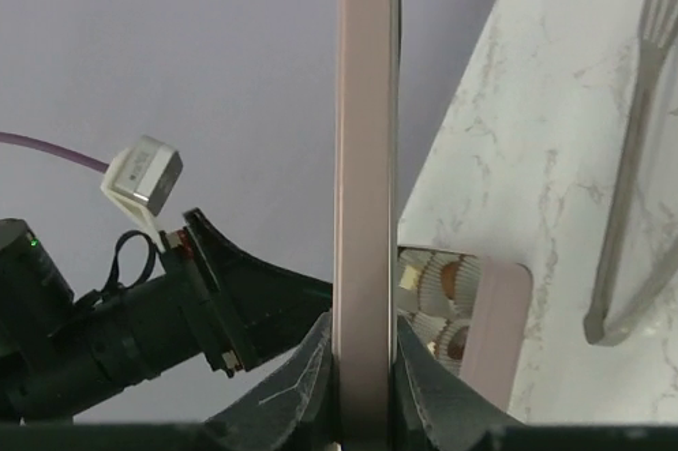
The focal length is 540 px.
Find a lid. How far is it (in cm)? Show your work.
Location: (367, 128)
Opposite edges: (334, 190), (394, 191)
Span in the image = √((394 − 334)² + (191 − 190)²) = 60 px
Physical span ≈ 1.2 cm
Depth = focal length × physical span / span in the image = 540 × 1.2 / 60 = 10.8 cm
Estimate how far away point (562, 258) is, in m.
0.434
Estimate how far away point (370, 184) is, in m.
0.109
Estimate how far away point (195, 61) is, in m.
0.574
